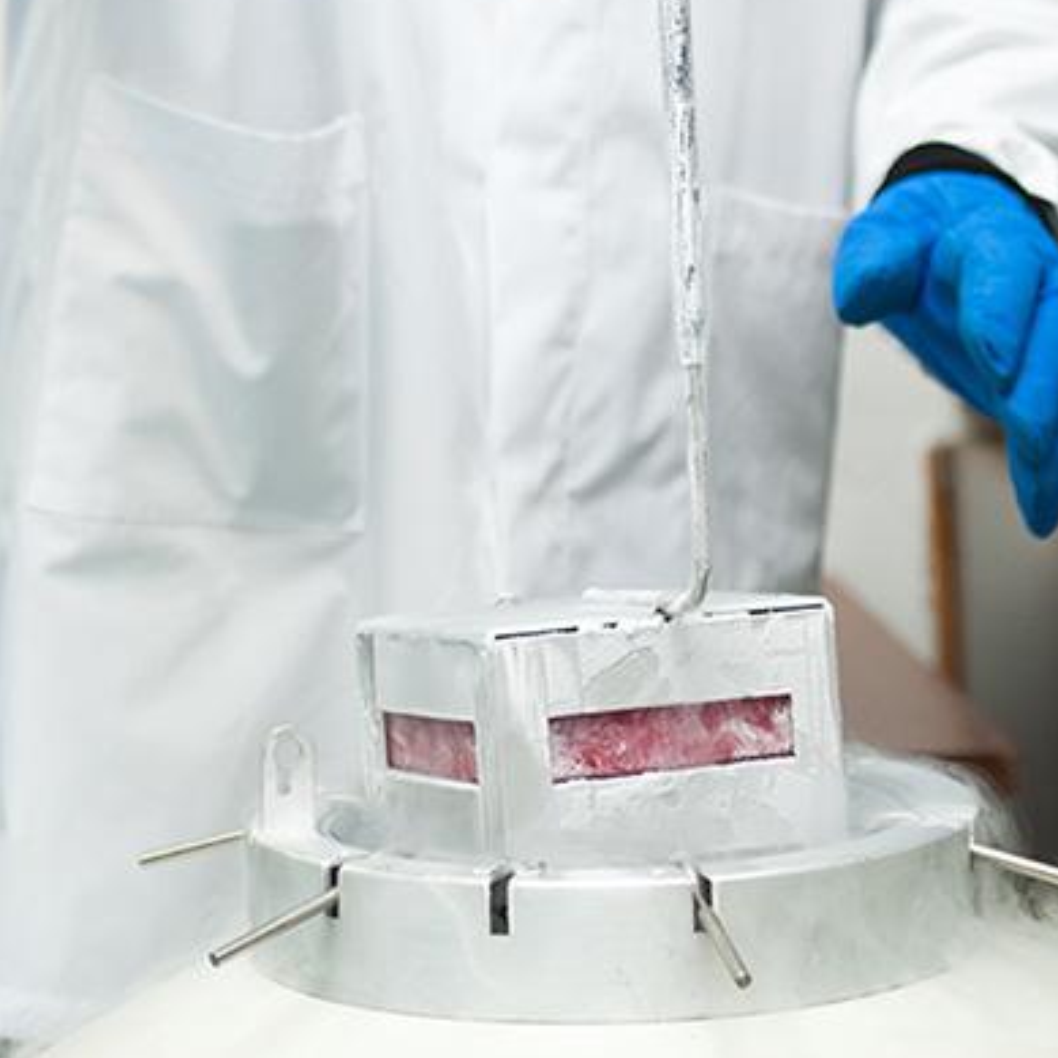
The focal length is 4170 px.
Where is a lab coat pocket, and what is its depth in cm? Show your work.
Pixel: (205, 325)
Edges: (194, 523), (210, 121)
Span in the image = sqrt((210 - 194)^2 + (523 - 121)^2) = 402 px
Actual span: about 21.2 cm
Distance from the camera = focal length * actual span / span in the image = 4170 * 21.2 / 402 = 219.9 cm
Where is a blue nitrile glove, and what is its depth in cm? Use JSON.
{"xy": [985, 316], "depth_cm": 197.1}
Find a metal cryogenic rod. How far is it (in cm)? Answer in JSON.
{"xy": [686, 134], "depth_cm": 161.6}
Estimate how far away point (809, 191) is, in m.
2.31
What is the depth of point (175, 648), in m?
2.19
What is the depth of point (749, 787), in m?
1.52
